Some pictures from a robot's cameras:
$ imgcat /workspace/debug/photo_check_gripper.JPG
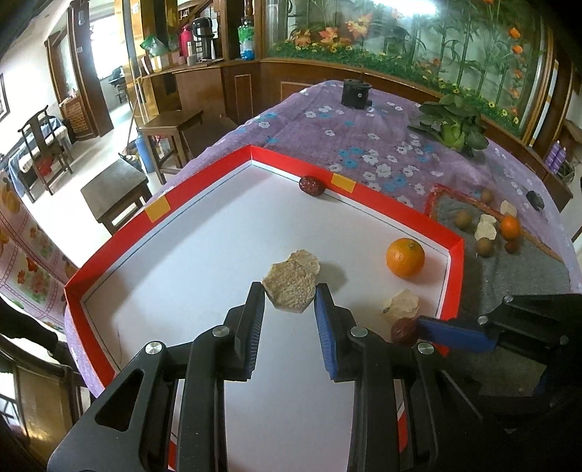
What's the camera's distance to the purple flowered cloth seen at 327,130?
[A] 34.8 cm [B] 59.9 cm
A
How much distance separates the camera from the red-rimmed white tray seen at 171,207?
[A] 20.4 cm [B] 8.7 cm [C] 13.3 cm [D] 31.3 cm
A
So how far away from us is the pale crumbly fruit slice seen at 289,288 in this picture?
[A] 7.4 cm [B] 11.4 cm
B
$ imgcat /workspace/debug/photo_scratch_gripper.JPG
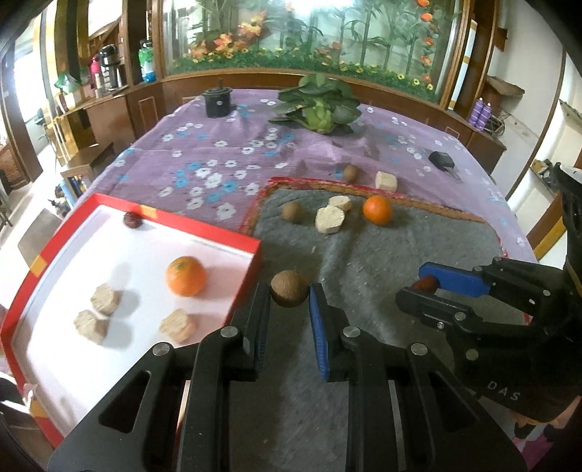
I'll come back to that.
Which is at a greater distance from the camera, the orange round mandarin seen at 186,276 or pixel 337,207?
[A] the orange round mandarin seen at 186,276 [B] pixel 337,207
B
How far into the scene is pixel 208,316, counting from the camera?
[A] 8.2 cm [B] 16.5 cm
B
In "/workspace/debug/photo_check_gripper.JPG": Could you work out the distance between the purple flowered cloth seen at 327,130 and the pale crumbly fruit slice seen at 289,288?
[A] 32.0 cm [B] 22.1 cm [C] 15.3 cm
A
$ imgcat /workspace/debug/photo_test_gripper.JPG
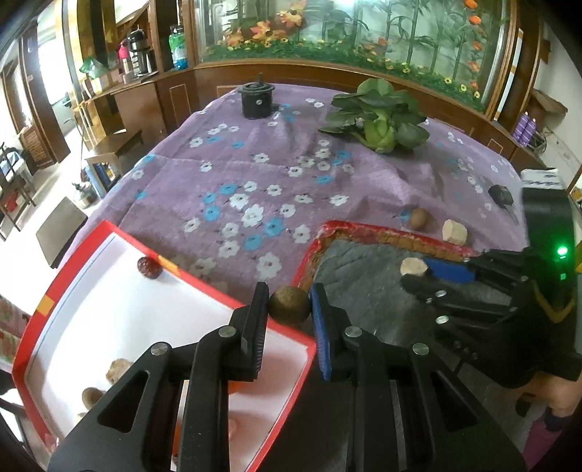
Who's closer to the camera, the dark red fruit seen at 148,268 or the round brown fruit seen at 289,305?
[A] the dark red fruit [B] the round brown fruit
B
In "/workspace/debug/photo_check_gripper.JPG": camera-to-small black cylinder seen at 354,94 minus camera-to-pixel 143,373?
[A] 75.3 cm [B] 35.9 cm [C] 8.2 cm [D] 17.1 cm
B
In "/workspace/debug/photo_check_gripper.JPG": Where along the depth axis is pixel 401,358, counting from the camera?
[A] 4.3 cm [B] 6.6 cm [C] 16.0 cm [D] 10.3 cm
B
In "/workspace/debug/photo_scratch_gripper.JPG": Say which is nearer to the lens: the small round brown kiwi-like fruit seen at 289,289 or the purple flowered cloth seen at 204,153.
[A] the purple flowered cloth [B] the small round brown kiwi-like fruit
B
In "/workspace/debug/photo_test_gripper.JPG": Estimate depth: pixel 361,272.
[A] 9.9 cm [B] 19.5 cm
B
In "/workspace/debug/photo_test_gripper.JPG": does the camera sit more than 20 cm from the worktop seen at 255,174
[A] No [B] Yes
B
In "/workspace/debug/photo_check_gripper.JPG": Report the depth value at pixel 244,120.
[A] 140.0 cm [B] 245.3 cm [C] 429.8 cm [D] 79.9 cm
A
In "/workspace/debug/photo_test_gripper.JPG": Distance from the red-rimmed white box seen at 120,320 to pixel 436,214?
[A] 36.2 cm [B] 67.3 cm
A
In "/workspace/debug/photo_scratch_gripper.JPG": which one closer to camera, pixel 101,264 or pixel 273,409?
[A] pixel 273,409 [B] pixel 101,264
A
